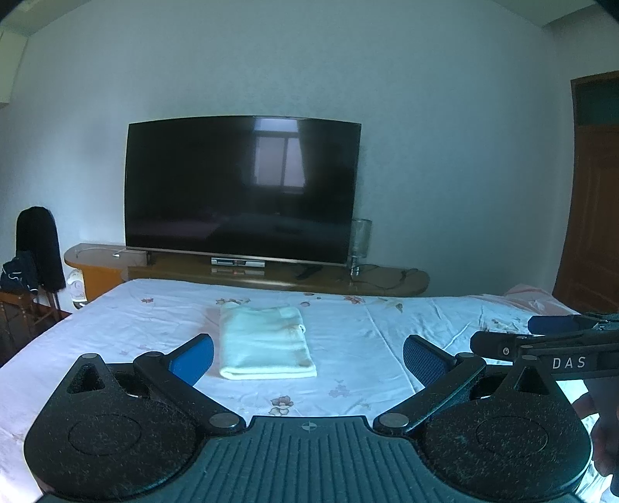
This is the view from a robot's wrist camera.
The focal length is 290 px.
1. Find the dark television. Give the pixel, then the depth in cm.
column 241, row 190, 128 centimetres
